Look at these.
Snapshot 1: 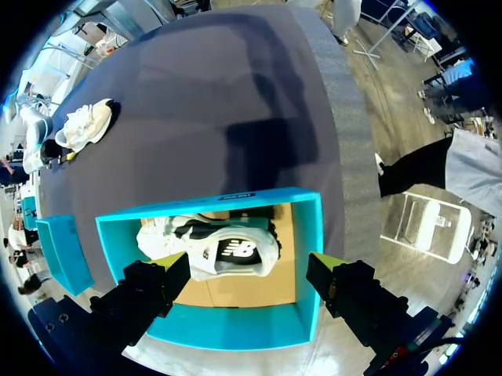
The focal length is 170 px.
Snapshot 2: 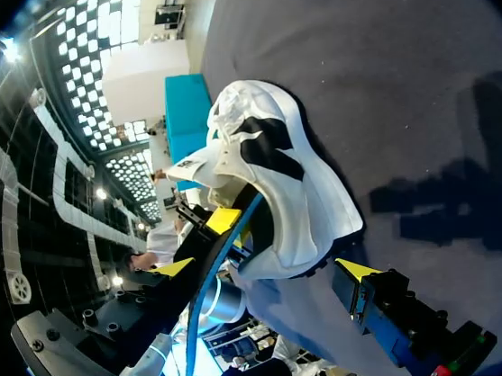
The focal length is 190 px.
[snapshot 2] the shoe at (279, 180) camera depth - 6.5in
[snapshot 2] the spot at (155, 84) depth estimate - 178.0in
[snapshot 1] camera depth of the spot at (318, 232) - 7.6in
